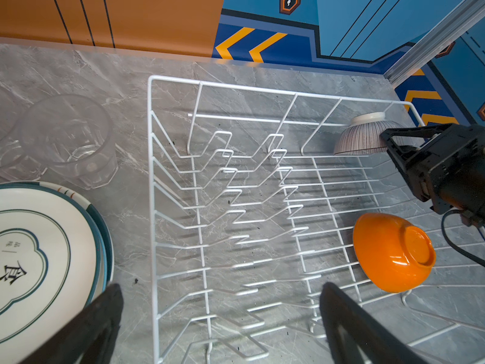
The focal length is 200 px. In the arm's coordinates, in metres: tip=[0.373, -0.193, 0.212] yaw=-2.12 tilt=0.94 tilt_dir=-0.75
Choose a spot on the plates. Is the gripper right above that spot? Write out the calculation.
Plates: at (8, 261)
Going straight down, the gripper lands at: (180, 288)
Offset right in the picture ≈ -0.175 m
Offset up in the picture ≈ 0.025 m
Picture right, in the arm's axes = (cos(yaw), sin(yaw)) = (cos(-2.12), sin(-2.12)) = (-0.522, -0.853)
Picture up, in the arm's axes = (-sin(yaw), cos(yaw)) = (0.853, -0.522)
Move = offset right × picture right + offset up × picture up = -0.175 × (-0.522, -0.853) + 0.025 × (0.853, -0.522) = (0.113, 0.136) m
Goal = tip + move = (0.373, -0.193) + (0.113, 0.136) = (0.486, -0.057) m
Length of the move = √(0.113² + 0.136²) = 0.177 m
Lined up (within 0.02 m)? 0.177 ≥ 0.02, so no
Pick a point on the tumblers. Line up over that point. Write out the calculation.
Tumblers: at (71, 139)
Going straight down, the gripper lands at: (180, 288)
Offset right in the picture ≈ -0.172 m
Offset up in the picture ≈ 0.185 m
Picture right, in the arm's axes = (cos(yaw), sin(yaw)) = (cos(-2.12), sin(-2.12)) = (-0.522, -0.853)
Picture up, in the arm's axes = (-sin(yaw), cos(yaw)) = (0.853, -0.522)
Move = offset right × picture right + offset up × picture up = -0.172 × (-0.522, -0.853) + 0.185 × (0.853, -0.522) = (0.248, 0.050) m
Goal = tip + move = (0.373, -0.193) + (0.248, 0.050) = (0.621, -0.143) m
Length of the move = √(0.248² + 0.050²) = 0.253 m
Lined up before moving (within 0.02 m)? 0.253 ≥ 0.02, so no
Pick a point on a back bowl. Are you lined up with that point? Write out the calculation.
Back bowl: at (361, 135)
Going straight down, the gripper lands at: (180, 288)
Offset right in the picture ≈ 0.252 m
Offset up in the picture ≈ 0.196 m
Picture right, in the arm's axes = (cos(yaw), sin(yaw)) = (cos(-2.12), sin(-2.12)) = (-0.522, -0.853)
Picture up, in the arm's axes = (-sin(yaw), cos(yaw)) = (0.853, -0.522)
Move = offset right × picture right + offset up × picture up = 0.252 × (-0.522, -0.853) + 0.196 × (0.853, -0.522) = (0.036, -0.317) m
Goal = tip + move = (0.373, -0.193) + (0.036, -0.317) = (0.409, -0.510) m
Length of the move = √(0.036² + (-0.317)²) = 0.319 m
Lined up (within 0.02 m)? 0.319 ≥ 0.02, so no
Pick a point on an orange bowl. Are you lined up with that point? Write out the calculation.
Orange bowl: at (389, 252)
Going straight down, the gripper lands at: (180, 288)
Offset right in the picture ≈ 0.287 m
Offset up in the picture ≈ 0.041 m
Picture right, in the arm's axes = (cos(yaw), sin(yaw)) = (cos(-2.12), sin(-2.12)) = (-0.522, -0.853)
Picture up, in the arm's axes = (-sin(yaw), cos(yaw)) = (0.853, -0.522)
Move = offset right × picture right + offset up × picture up = 0.287 × (-0.522, -0.853) + 0.041 × (0.853, -0.522) = (-0.115, -0.266) m
Goal = tip + move = (0.373, -0.193) + (-0.115, -0.266) = (0.258, -0.459) m
Length of the move = √((-0.115)² + (-0.266)²) = 0.290 m
Lined up (within 0.02 m)? 0.290 ≥ 0.02, so no
